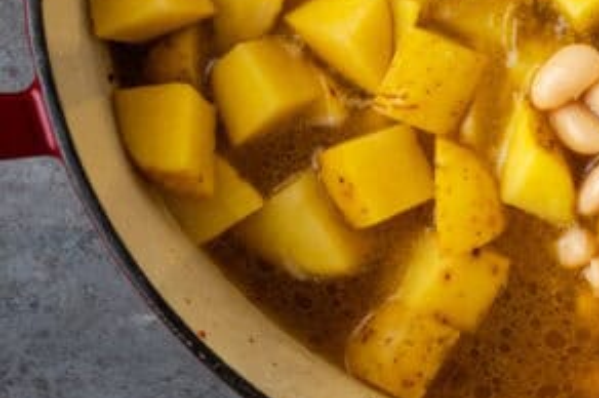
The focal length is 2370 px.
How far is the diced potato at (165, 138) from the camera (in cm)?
67.3
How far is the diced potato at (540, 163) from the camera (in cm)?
69.5
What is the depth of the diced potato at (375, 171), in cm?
68.6
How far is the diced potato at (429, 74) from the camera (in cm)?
68.7
